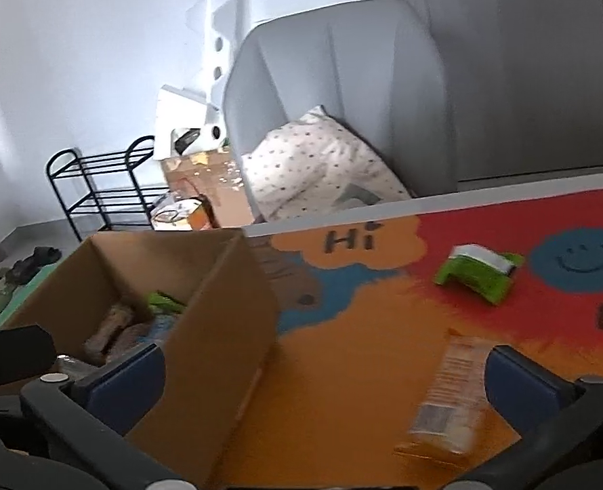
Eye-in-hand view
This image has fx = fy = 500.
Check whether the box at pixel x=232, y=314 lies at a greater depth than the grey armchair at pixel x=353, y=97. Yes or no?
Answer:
No.
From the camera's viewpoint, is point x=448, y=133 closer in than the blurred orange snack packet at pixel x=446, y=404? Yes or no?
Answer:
No.
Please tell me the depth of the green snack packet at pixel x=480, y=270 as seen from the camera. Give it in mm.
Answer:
About 372 mm.
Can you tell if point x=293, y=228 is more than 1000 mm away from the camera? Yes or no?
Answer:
No.
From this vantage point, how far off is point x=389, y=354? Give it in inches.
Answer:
About 14.1 in.
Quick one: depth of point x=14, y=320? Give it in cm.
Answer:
About 33.2 cm.
